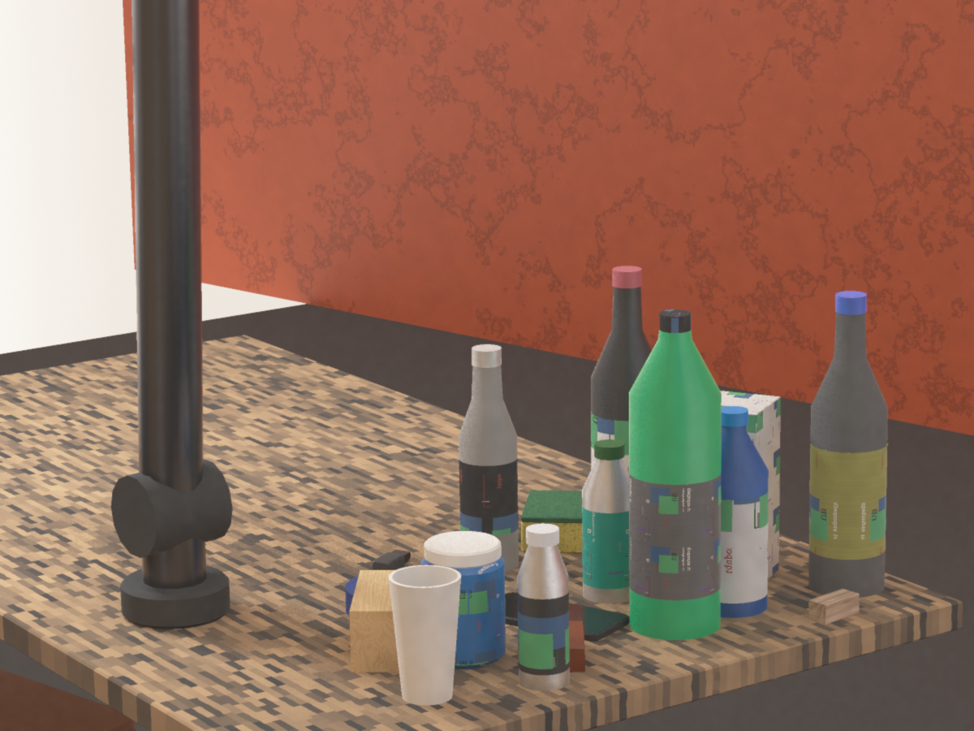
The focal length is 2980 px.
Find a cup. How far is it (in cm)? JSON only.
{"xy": [425, 630], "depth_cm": 266.7}
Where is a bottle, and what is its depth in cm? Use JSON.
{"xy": [674, 489], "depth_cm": 281.4}
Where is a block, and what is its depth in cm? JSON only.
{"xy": [833, 606], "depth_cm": 289.3}
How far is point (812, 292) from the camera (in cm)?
686.0
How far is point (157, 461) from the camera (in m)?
2.880
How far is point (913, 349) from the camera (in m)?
6.702
